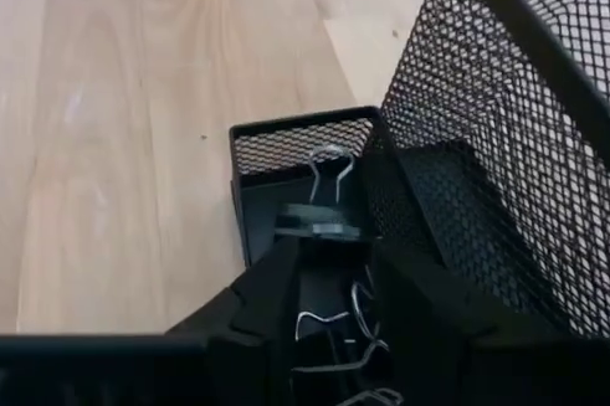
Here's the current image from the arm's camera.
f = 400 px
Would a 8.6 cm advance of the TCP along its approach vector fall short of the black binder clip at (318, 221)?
no
